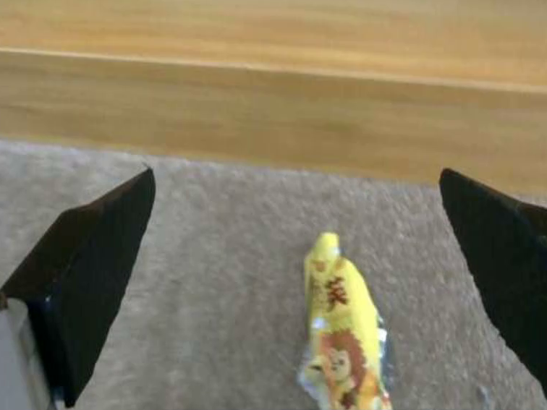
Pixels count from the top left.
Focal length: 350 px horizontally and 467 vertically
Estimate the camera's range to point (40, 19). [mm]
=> 328 millimetres
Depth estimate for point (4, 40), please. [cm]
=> 32.2 centimetres
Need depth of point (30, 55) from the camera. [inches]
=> 12.6 inches
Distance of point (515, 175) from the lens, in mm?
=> 334 millimetres
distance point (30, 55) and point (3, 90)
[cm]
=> 7.1 centimetres
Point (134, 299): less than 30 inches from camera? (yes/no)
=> yes
